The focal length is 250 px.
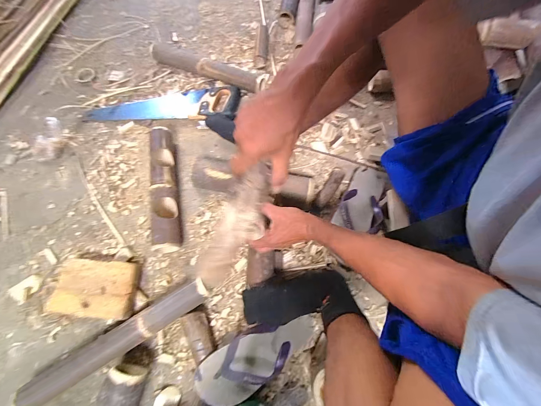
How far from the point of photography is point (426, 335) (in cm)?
28.4

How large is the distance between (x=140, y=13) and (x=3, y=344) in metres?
1.012

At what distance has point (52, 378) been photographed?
1.485 feet

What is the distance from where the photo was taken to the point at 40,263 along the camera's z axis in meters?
0.566

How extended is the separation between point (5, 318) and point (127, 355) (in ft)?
0.888

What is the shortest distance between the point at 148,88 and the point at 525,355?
3.068ft

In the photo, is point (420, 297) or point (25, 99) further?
point (25, 99)

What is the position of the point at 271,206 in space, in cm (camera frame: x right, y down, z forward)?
(0.3, 0.7, 46.3)

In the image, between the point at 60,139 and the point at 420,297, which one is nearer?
the point at 420,297

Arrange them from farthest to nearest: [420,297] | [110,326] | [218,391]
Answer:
[110,326] > [218,391] > [420,297]

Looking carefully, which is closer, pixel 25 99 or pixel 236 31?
pixel 25 99

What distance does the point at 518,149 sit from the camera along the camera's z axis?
221 millimetres

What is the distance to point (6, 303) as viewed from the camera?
0.530 meters

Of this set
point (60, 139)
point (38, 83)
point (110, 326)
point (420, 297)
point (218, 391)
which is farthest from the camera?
point (38, 83)

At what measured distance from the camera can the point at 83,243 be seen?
59.0 centimetres

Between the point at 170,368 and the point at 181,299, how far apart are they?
0.141 m

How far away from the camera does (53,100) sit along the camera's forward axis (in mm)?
733

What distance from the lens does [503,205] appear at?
0.226m

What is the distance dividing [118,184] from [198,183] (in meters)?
0.220

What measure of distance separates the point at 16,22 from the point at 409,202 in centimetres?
121.5

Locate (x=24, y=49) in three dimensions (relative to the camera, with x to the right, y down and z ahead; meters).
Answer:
(-0.748, -0.464, 0.753)

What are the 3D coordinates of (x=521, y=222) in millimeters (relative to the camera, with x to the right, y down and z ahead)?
(207, 16, 205)

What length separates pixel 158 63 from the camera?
77.9 cm
